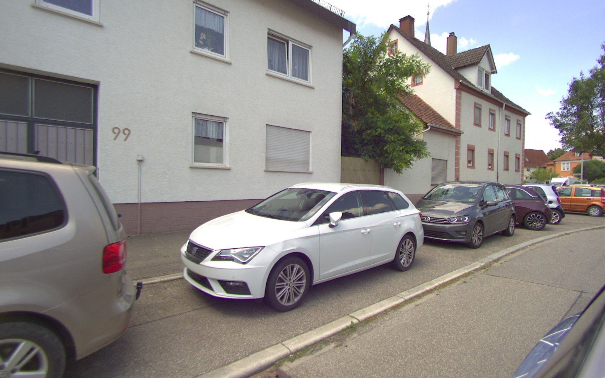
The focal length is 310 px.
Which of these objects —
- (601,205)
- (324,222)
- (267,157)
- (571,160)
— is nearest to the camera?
(324,222)

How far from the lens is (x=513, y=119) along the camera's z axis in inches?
951

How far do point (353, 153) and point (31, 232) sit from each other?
12715 mm

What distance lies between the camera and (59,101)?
6.69 metres

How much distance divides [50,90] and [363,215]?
22.7 feet

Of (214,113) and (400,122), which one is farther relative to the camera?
(400,122)

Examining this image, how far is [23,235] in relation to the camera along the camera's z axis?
1.90 meters

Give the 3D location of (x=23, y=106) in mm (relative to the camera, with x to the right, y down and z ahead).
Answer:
(-5538, -1535, 6302)

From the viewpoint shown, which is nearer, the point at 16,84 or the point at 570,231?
the point at 16,84

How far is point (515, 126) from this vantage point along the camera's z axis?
24529 millimetres

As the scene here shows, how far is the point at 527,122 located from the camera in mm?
26221

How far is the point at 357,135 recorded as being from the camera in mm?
13975

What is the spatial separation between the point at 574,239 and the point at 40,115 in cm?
1355

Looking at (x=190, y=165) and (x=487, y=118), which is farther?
(x=487, y=118)

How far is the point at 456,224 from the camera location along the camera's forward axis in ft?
23.3

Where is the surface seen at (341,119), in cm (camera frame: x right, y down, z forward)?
(168, -245, 1212)

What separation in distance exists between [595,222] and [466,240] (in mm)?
9933

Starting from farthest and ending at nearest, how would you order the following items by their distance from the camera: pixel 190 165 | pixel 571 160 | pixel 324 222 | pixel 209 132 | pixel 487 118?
1. pixel 571 160
2. pixel 487 118
3. pixel 209 132
4. pixel 190 165
5. pixel 324 222

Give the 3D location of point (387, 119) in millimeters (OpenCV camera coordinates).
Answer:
(3699, -2649, 13000)

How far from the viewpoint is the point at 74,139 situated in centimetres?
686

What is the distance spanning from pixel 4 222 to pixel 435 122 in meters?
16.9

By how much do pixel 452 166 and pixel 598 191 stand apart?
672cm

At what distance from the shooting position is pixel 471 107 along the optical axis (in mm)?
19531
